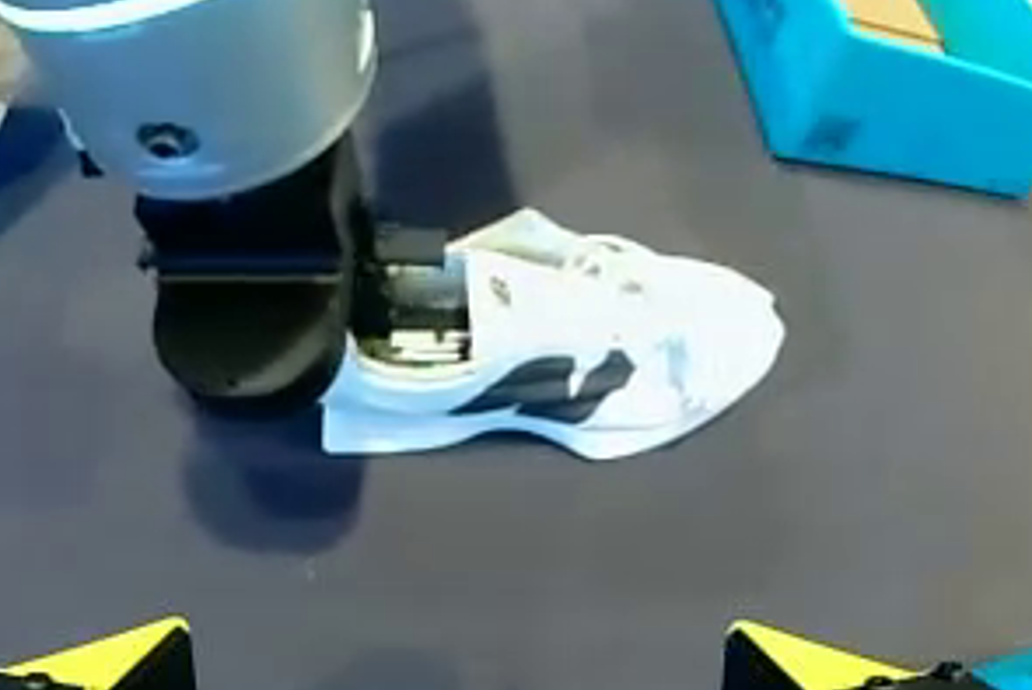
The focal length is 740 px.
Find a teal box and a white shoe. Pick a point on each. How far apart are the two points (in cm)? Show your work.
Teal box: pixel (984, 110), depth ≈ 46.0 cm
White shoe: pixel (603, 348), depth ≈ 37.0 cm
Offset in the image plane ≈ 40.3 cm
Depth offset = 46.0 - 37.0 = 9.0 cm
Total distance = √(offset in the image plane² + depth offset²) = √(40.3² + 9.0²) = 41.3 cm
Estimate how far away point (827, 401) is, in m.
0.455
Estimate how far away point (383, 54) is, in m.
0.559
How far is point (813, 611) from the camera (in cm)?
39.6
